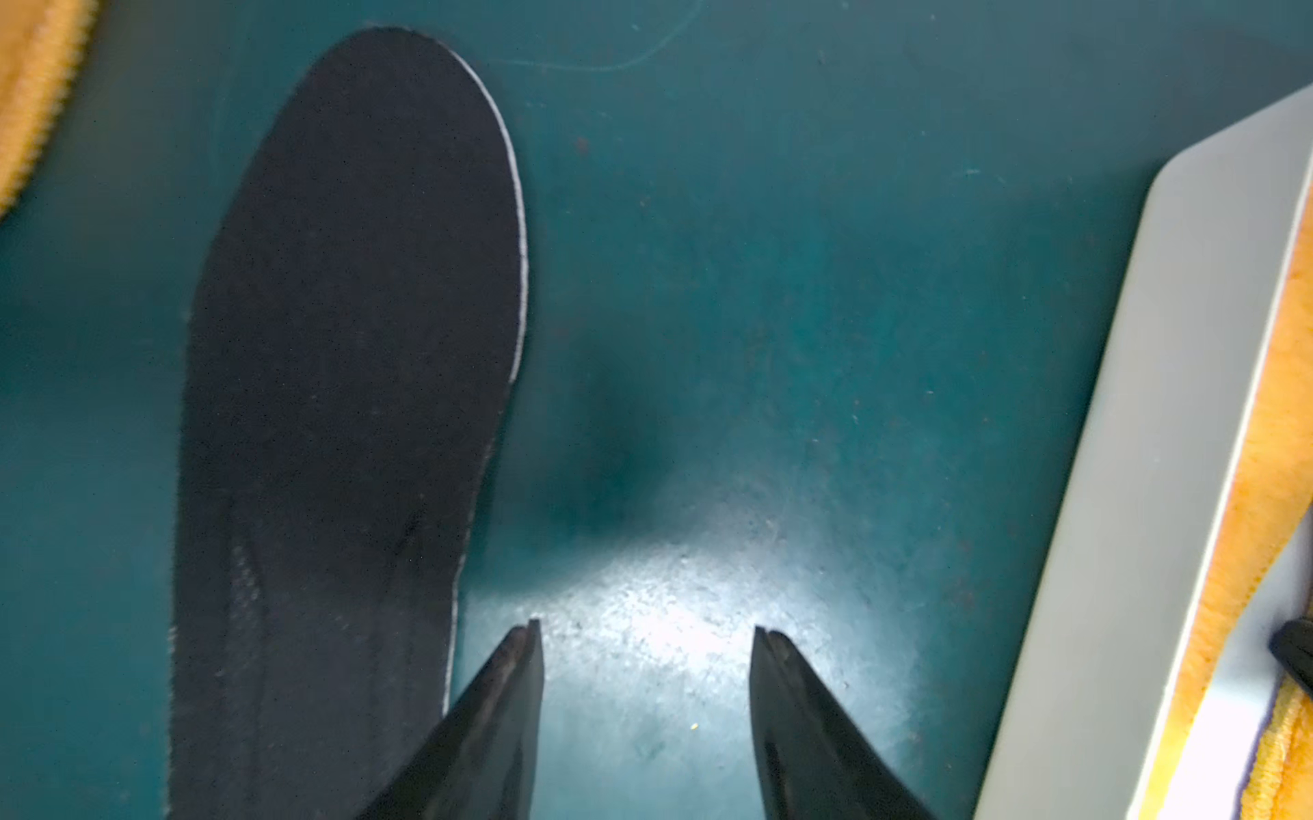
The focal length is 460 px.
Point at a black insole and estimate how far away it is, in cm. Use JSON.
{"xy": [341, 425], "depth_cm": 12.3}
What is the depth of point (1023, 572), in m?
0.15
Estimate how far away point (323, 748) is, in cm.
12.5
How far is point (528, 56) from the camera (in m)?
0.12
